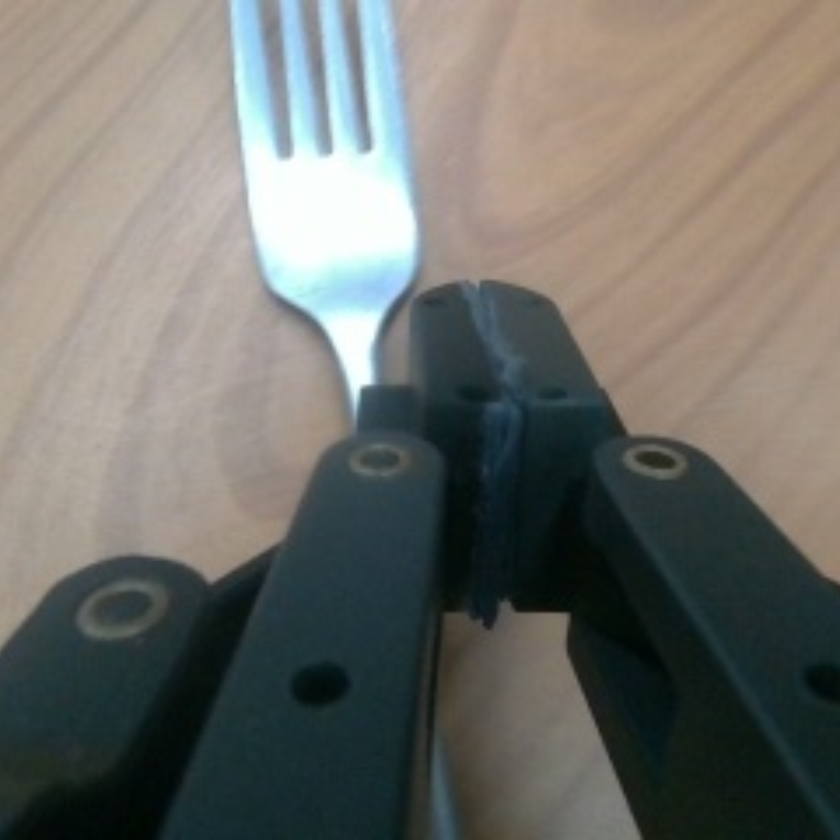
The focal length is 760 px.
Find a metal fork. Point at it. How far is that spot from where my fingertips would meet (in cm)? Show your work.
Where the fingertips would meet: at (457, 387), depth ≈ 10.8 cm
Metal fork: at (334, 218), depth ≈ 11.2 cm
Ahead = object depth - fingertip depth = 11.2 - 10.8 = 0.4 cm
Right of the fingertips ≈ -1.8 cm
Down from the fingertips ≈ -2.5 cm
Straight-line distance = √(ahead² + right² + down²) = √(0.4² + (-1.8)² + (-2.5)²) = 3.1 cm
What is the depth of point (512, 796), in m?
0.111
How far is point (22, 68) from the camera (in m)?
0.108
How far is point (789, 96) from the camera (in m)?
0.126
